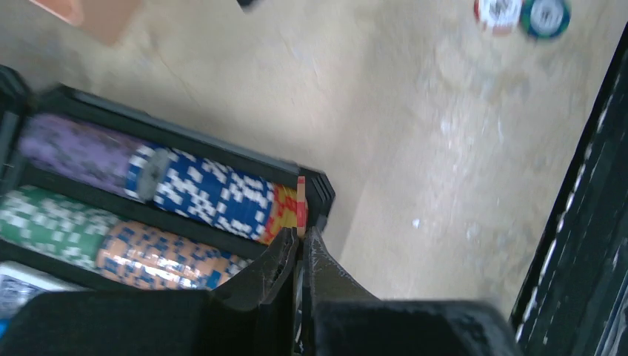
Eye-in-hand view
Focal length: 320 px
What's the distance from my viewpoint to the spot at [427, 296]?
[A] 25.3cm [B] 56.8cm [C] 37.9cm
[A]
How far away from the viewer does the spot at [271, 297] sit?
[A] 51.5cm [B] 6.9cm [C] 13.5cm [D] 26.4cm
[B]
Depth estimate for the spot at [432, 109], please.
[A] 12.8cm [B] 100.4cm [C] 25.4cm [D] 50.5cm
[C]
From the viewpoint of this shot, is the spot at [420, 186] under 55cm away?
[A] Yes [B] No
[A]
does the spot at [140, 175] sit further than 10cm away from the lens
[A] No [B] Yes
[B]
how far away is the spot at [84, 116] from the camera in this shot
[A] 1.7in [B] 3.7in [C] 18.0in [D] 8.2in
[D]
